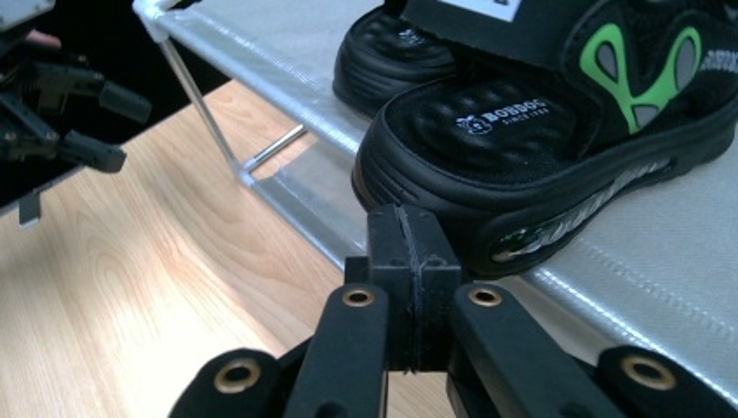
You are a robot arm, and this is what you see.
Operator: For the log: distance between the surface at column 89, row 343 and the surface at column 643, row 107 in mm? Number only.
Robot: 425
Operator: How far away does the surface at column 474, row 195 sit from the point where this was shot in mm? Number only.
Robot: 95
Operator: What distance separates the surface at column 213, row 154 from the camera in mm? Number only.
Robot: 453
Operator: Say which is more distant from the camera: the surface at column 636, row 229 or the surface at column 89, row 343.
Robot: surface at column 89, row 343
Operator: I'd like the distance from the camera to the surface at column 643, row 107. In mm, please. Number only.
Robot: 127
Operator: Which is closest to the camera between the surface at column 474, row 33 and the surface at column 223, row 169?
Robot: surface at column 474, row 33
